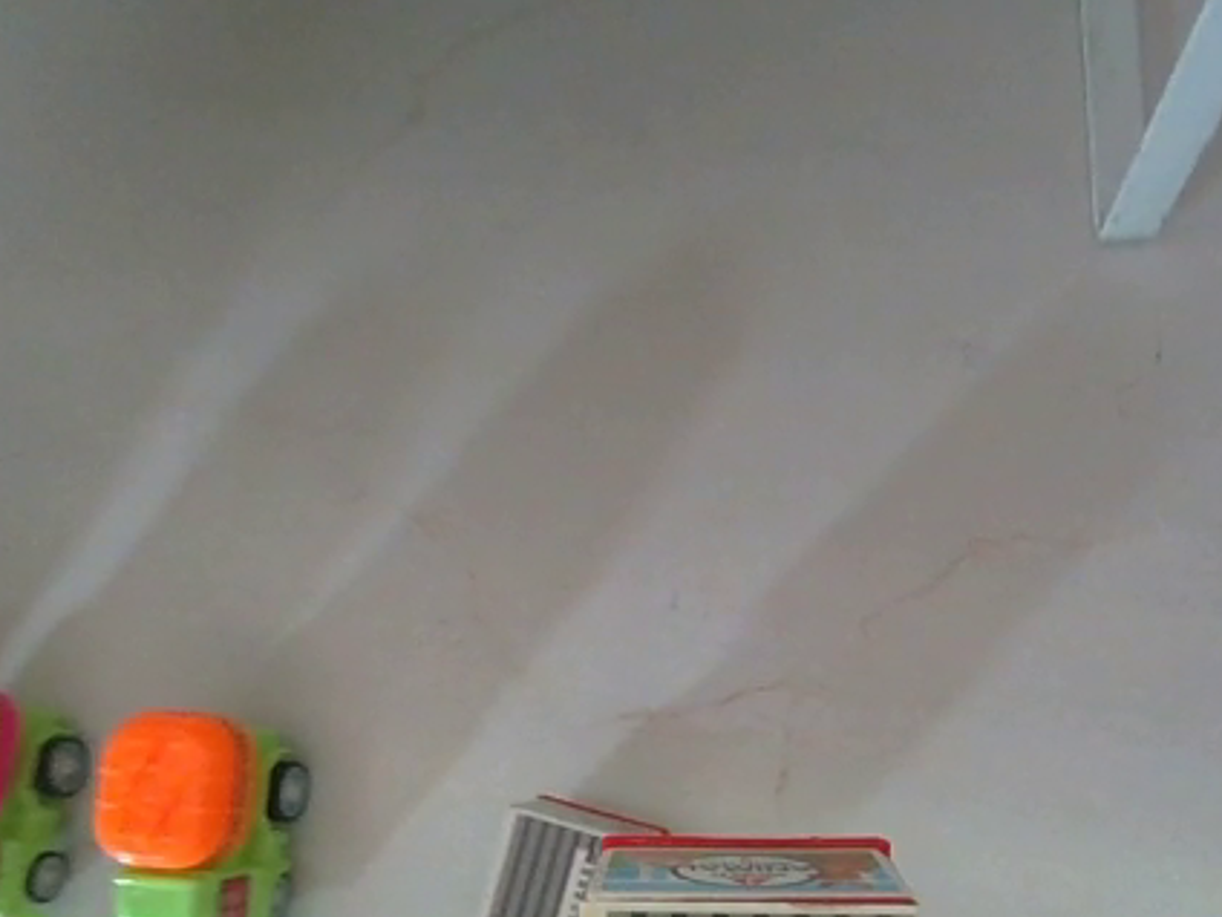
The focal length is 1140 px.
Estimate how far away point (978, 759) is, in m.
0.231
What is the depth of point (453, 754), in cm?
24.2
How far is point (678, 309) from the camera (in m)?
0.250
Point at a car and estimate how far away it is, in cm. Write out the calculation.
Position in the image: (206, 794)
Edge pixels: (96, 815), (290, 843)
Apparent span = √((290 - 96)² + (843 - 815)²) = 196 px
Actual span ≈ 3.8 cm
Distance from the camera = focal length · actual span / apparent span = 1140 · 3.8 / 196 = 22.1 cm
